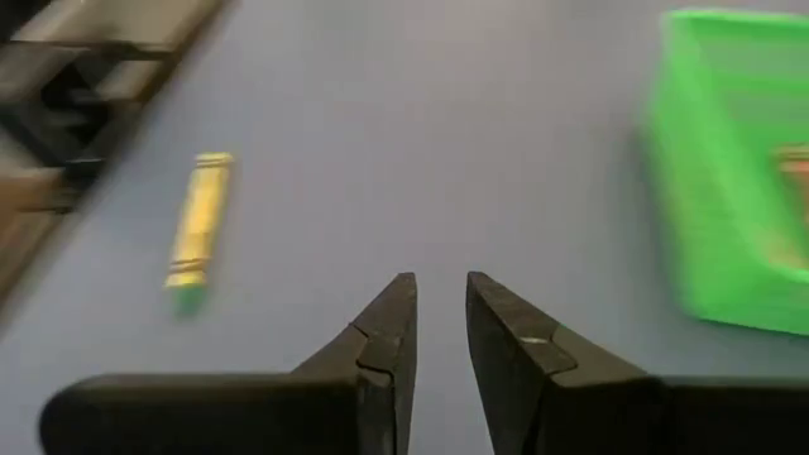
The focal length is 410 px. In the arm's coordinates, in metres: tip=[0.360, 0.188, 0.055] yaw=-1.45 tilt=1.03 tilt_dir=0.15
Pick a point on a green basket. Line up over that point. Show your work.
Green basket: pixel (731, 90)
Going straight down, the gripper lands at: (435, 371)
Error right in the image: about 0.162 m
Error up in the image: about 0.139 m
Image right, in the arm's axes = (cos(yaw), sin(yaw)) = (cos(-1.45), sin(-1.45)) = (0.121, -0.993)
Image up, in the arm's axes = (-sin(yaw), cos(yaw)) = (0.993, 0.121)
Move = error right * image right + error up * image up = 0.162 * (0.121, -0.993) + 0.139 * (0.993, 0.121) = (0.158, -0.144) m
Goal = tip + move = (0.360, 0.188) + (0.158, -0.144) = (0.518, 0.044) m
Length of the move = sqrt(0.158^2 + (-0.144)^2) = 0.214 m
Lined up before the move (within 0.02 m)? 0.214 >= 0.02, so no
